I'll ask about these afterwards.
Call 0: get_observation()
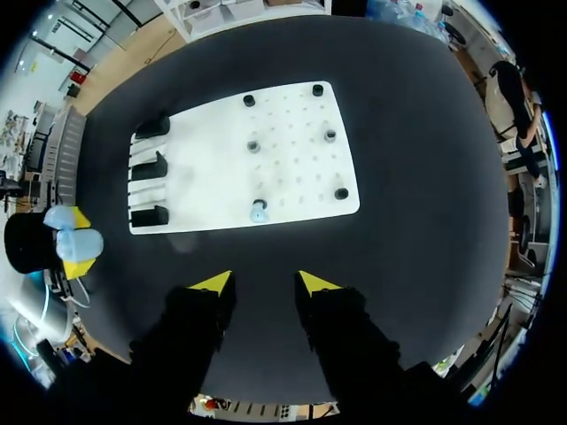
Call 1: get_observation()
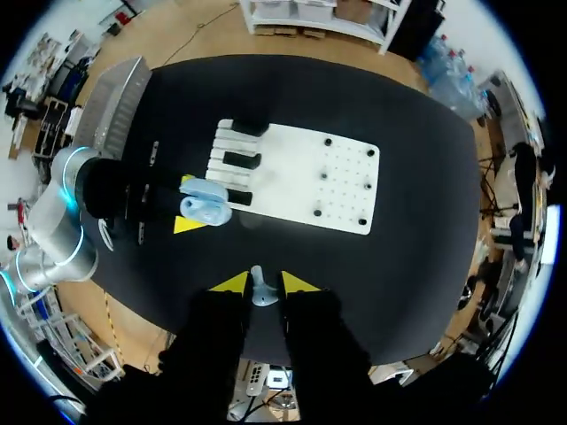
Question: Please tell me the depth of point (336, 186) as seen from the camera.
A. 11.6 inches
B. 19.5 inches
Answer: A

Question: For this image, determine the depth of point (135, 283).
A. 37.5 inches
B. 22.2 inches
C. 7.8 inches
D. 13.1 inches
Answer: D

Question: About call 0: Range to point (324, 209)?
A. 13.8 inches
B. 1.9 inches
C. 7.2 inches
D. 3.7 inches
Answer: C

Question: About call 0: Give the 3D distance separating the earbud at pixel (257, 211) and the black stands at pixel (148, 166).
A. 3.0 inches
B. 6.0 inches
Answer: B

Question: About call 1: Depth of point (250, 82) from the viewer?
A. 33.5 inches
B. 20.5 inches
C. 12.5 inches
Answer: C

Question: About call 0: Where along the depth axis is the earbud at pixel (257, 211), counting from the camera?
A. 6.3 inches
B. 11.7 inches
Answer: A

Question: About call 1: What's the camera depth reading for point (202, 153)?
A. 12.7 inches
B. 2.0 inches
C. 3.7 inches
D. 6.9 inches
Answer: A

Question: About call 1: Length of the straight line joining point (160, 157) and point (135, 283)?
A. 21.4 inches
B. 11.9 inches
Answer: B

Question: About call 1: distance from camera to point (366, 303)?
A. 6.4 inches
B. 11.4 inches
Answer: B

